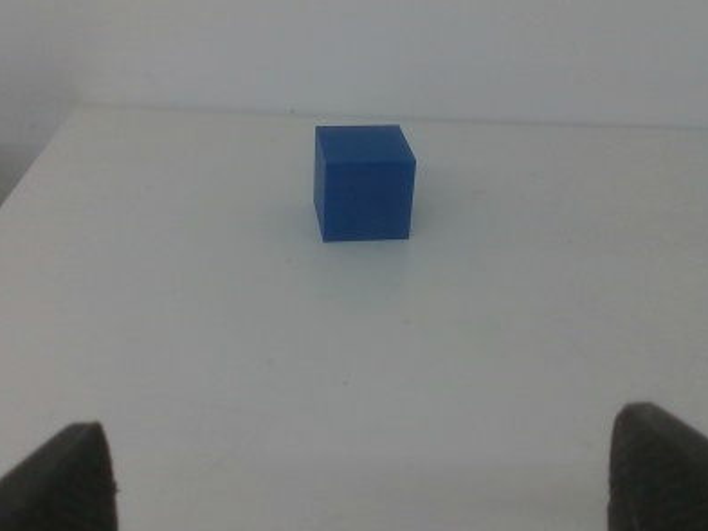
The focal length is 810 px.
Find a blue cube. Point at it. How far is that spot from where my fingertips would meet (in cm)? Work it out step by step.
Where the fingertips would meet: at (369, 476), depth ≈ 11.9 cm
Blue cube: at (364, 157), depth ≈ 44.7 cm
Ahead = object depth − fingertip depth = 44.7 − 11.9 = 32.8 cm
Right of the fingertips ≈ 0.8 cm
Down from the fingertips ≈ -9.0 cm
Total distance = √(ahead² + right² + down²) = √(32.8² + 0.8² + (-9.0)²) = 34.0 cm
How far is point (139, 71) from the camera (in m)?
0.617
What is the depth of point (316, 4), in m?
0.586
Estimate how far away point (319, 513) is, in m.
0.307
